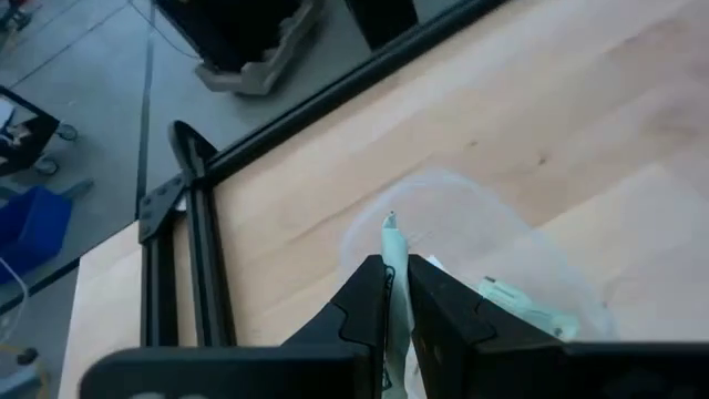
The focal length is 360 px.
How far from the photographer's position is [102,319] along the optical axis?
34.5cm

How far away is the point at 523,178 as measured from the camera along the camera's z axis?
24.8cm

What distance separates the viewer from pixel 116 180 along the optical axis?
2435 millimetres

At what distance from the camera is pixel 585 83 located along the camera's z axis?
26.6cm

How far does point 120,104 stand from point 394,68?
346.9cm

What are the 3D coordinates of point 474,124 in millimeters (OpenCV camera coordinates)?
(94, -63, 287)

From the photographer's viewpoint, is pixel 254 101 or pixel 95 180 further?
pixel 95 180

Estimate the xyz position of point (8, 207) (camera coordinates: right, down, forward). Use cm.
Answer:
(-214.4, 2.8, 218.1)

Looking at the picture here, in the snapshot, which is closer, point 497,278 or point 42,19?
point 497,278

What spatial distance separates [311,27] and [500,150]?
2265 millimetres

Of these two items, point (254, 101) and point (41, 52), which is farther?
point (41, 52)

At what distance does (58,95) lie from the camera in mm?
3670

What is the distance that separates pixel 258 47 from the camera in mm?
2019

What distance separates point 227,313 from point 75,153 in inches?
137.92

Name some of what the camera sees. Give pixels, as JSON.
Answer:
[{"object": "pale packet", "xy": [390, 227]}]

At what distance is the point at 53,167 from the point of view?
296.7cm

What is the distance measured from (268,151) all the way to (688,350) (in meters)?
0.367

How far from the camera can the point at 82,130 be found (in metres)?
3.119
